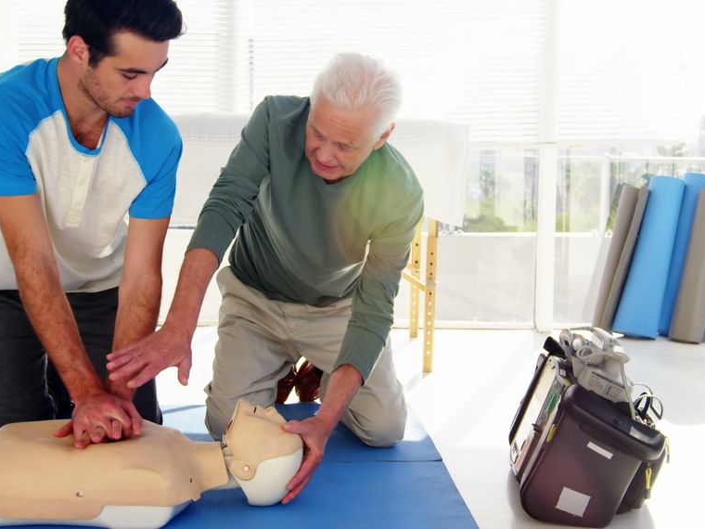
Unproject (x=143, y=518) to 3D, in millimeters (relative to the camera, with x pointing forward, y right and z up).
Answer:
(1607, -382, -464)

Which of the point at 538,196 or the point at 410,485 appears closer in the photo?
the point at 410,485

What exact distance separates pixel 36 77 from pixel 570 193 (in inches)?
114

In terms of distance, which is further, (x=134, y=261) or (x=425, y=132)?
(x=425, y=132)

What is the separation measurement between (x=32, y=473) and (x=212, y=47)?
3039mm

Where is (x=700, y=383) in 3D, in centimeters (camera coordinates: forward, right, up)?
(316, 126, -43)

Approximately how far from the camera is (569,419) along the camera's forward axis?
1.86 meters

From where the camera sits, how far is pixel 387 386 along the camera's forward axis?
229 cm

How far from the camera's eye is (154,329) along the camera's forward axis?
1.89 m

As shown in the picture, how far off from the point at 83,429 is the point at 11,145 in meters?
0.60

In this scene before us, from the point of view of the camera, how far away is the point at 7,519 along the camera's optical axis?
1.58m

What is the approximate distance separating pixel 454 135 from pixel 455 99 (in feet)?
2.91

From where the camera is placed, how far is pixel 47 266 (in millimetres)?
1806

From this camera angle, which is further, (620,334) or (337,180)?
(620,334)

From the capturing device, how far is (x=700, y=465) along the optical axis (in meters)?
2.35

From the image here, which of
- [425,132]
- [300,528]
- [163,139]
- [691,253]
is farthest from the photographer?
[691,253]

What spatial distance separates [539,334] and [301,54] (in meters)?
1.75

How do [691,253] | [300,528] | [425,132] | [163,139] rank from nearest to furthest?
[300,528] < [163,139] < [425,132] < [691,253]

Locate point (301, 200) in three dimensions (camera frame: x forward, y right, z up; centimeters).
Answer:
(209, -12, 15)

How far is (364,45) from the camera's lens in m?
4.20

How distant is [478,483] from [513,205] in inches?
89.2

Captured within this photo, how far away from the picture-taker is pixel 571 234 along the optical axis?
4.22 m

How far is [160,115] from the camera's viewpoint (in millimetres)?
1962
